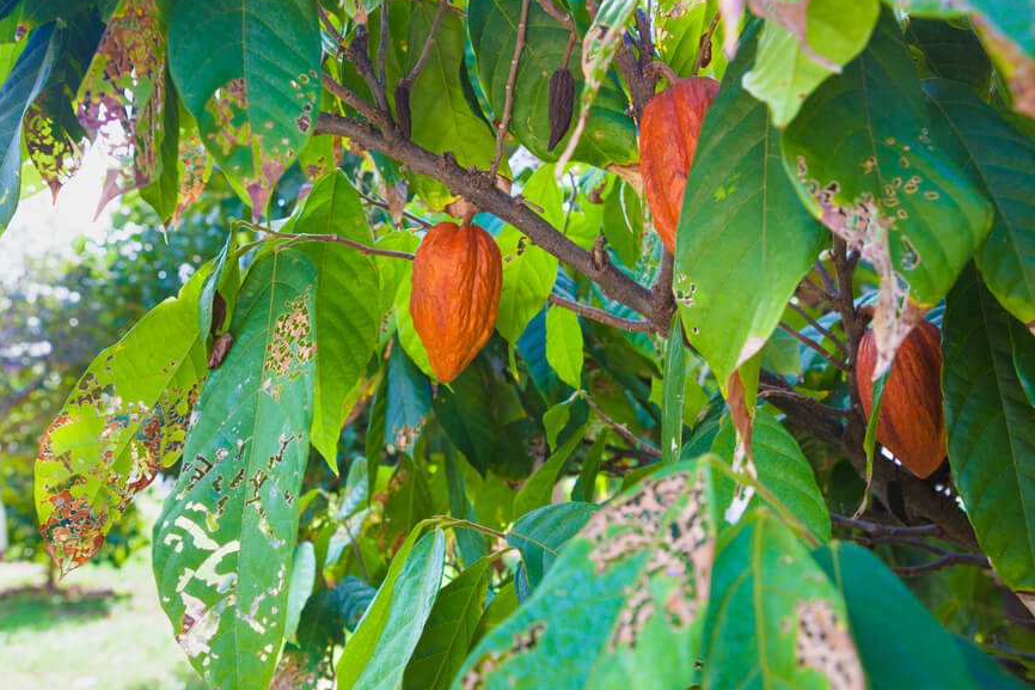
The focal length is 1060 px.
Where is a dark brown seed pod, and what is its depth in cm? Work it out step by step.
Location: (561, 105)
Edge pixels: (552, 151), (564, 67)
Size in the image = sqrt((564 - 552)^2 + (151 - 67)^2) = 85 px
Actual size: about 7.2 cm
Depth = focal length * actual size / size in the image = 1060 * 7.2 / 85 = 89.8 cm
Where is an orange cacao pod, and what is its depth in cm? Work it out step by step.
Location: (672, 147)
Edge pixels: (662, 243), (685, 78)
Size in the image = sqrt((685 - 662)^2 + (243 - 78)^2) = 167 px
Actual size: about 12.4 cm
Depth = focal length * actual size / size in the image = 1060 * 12.4 / 167 = 78.7 cm
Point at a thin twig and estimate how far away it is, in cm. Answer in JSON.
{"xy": [510, 84], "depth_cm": 91.5}
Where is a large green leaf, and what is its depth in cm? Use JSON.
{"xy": [242, 494], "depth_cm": 81.3}
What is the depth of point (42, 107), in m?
0.87
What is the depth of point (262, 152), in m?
0.77
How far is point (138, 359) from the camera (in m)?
0.96
